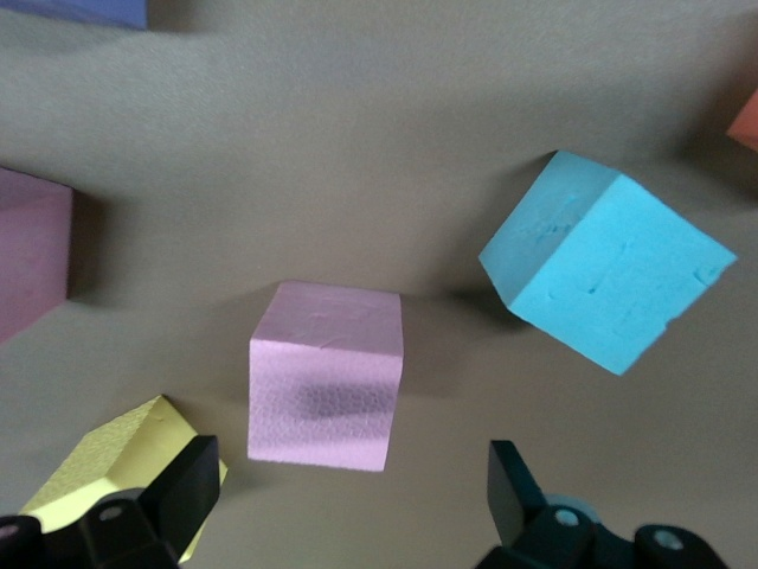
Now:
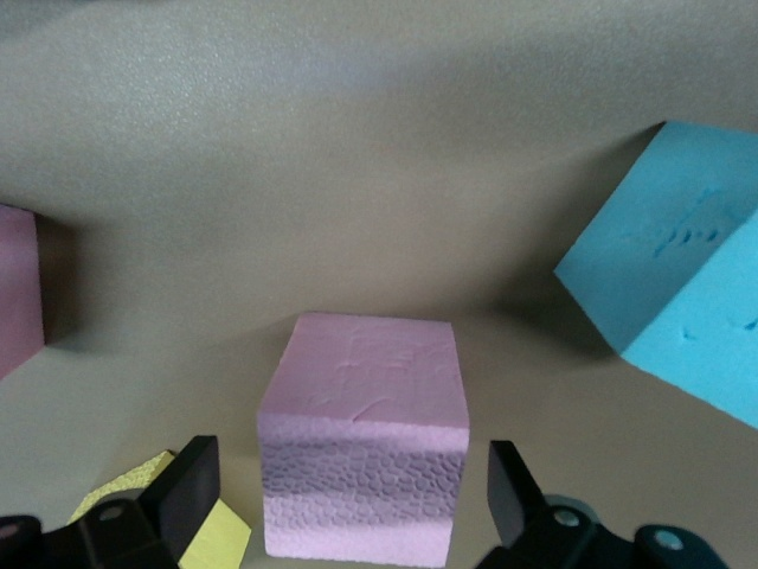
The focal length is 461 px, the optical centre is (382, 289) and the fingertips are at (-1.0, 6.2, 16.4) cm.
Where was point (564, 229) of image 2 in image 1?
[486, 225]
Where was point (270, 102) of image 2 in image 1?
[269, 116]
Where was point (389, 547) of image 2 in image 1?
[341, 452]
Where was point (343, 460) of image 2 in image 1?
[312, 379]
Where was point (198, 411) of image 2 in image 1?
[191, 361]
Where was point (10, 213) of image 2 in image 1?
[52, 188]
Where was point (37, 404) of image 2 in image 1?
[52, 350]
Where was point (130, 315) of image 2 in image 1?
[142, 277]
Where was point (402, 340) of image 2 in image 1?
[360, 303]
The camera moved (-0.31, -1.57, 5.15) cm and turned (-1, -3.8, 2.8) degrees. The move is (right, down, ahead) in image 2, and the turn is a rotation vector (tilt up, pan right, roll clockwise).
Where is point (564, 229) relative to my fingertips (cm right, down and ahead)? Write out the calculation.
Same point in image 1: (486, 225)
Lens distortion: small
Corrected for the turn = (486, 225) rotated by (1, 3.8, -2.8) degrees = (515, 210)
Parallax in x = 515 - 564 = -49 px
Pixels from centre = 515 - 382 = 133 px
Depth = (focal length · move right - pixels from centre · move ahead) / parallax = (461 · (-0.31) - 133 · 5.15) / (-49) = (-142.91 - 684.95) / (-49) = -827.86 / (-49) = 16.9 cm
Right of the camera = (x - centre x) · depth / focal length = (564 - 382) · 16.9 / 461 = 6.7 cm
Down from the camera = (y - centre y) · depth / focal length = (229 - 289) · 16.9 / 461 = -2.2 cm
Offset = (right, down, depth) - fingertips = (6.7, -2.2, 16.9) - (-1.0, 6.2, 16.4) = (7.7, -8.4, 0.5) cm
Between the fingers? no
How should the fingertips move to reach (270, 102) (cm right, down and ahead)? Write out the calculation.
Same point in image 1: (269, 116)
Lens distortion: small
Corrected for the turn = (269, 116) rotated by (1, 3.8, -2.8) degrees = (292, 114)
Parallax in x = 292 - 270 = 22 px
Pixels from centre = 292 - 382 = -90 px
Depth = (focal length · move right - pixels from centre · move ahead) / parallax = (461 · (-0.31) - (-90) · 5.15) / 22 = (-142.91 - (-463.5)) / 22 = 320.59 / 22 = 14.6 cm
Right of the camera = (x - centre x) · depth / focal length = (270 - 382) · 14.6 / 461 = -3.5 cm
Down from the camera = (y - centre y) · depth / focal length = (102 - 289) · 14.6 / 461 = -5.9 cm
Offset = (right, down, depth) - fingertips = (-3.5, -5.9, 14.6) - (-1.0, 6.2, 16.4) = (-2.5, -12.1, -1.8) cm
Between the fingers? no
